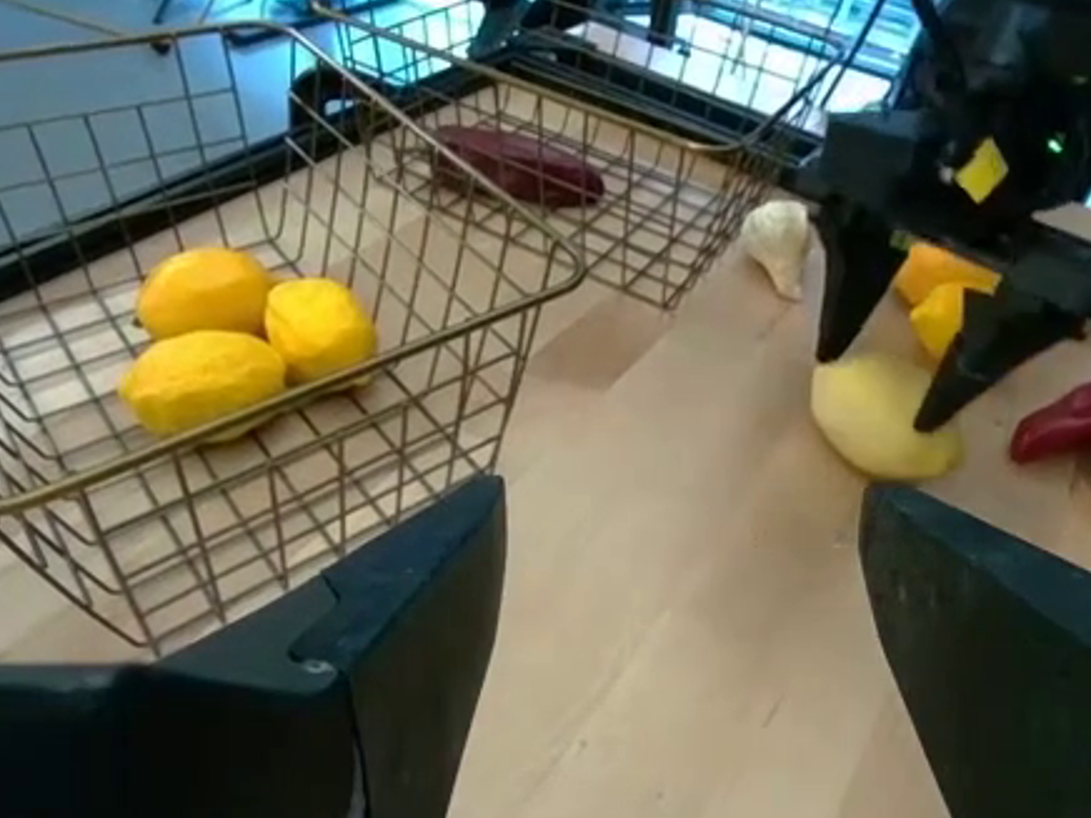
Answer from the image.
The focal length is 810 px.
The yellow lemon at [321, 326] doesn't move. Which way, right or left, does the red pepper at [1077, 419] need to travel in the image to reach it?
left
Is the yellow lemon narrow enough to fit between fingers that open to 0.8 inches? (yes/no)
no
